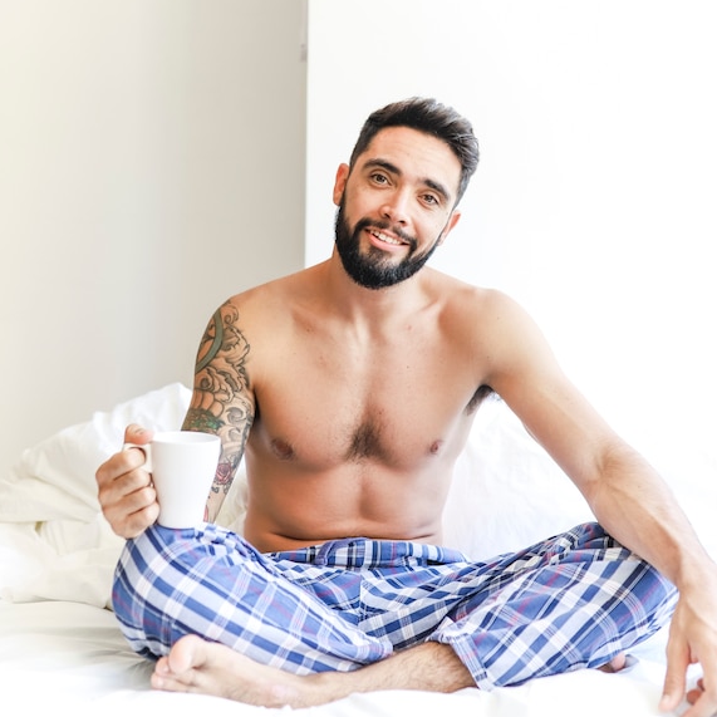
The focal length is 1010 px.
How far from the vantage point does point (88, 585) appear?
1435 millimetres

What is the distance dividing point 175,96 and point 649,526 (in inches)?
69.6

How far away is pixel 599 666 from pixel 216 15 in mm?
1877

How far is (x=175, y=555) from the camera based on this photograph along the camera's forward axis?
3.71 ft

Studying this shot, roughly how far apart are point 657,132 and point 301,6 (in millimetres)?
924

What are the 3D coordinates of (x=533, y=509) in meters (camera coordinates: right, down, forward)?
(0.29, 0.25, 1.67)

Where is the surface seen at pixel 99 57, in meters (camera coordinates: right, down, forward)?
(-0.64, -0.75, 2.52)

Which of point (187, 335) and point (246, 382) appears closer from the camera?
point (246, 382)

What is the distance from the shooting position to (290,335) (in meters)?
1.57

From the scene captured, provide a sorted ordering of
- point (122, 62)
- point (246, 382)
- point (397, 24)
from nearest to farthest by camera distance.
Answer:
point (246, 382), point (397, 24), point (122, 62)

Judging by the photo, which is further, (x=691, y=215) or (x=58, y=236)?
(x=58, y=236)

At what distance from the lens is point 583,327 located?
2134mm

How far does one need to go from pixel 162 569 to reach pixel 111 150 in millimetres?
1658

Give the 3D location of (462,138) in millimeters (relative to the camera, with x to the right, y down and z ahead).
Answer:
(162, -342, 1576)

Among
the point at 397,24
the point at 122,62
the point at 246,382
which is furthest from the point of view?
the point at 122,62

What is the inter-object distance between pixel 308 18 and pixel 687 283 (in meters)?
0.96

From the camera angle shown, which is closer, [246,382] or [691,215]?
[246,382]

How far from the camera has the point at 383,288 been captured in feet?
5.16

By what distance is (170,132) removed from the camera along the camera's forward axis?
100.0 inches

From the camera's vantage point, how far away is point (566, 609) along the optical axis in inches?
46.4

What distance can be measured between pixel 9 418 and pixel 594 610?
188 centimetres

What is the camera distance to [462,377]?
1.57m

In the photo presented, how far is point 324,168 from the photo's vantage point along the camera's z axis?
2080 millimetres
